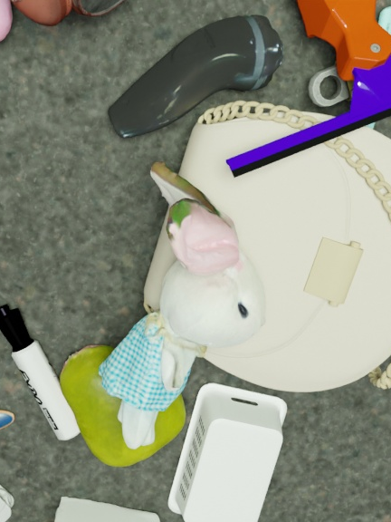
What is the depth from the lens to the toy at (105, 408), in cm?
69.8
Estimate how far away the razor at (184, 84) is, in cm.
63.2
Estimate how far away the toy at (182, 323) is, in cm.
58.5
